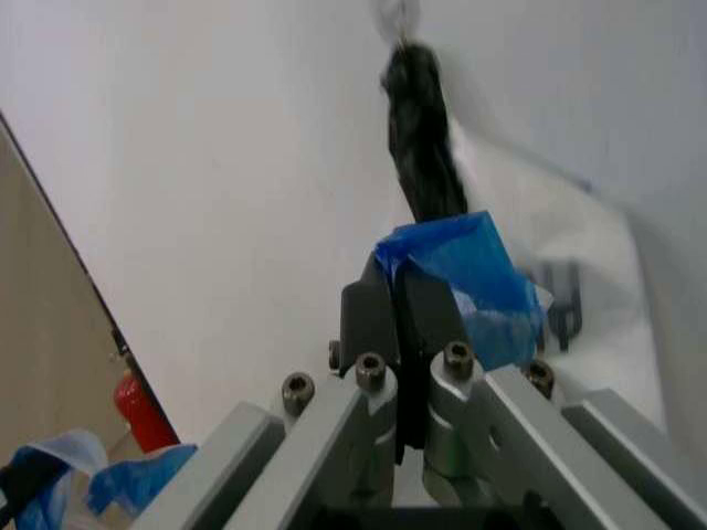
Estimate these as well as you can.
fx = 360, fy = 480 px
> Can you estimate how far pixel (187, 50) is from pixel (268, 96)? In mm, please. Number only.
150
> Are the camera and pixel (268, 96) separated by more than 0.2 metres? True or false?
True
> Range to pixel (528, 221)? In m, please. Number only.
0.308
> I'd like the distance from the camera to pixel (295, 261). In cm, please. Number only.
49.3
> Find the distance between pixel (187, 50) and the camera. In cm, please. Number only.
48.8
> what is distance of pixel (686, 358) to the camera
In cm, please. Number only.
27.1
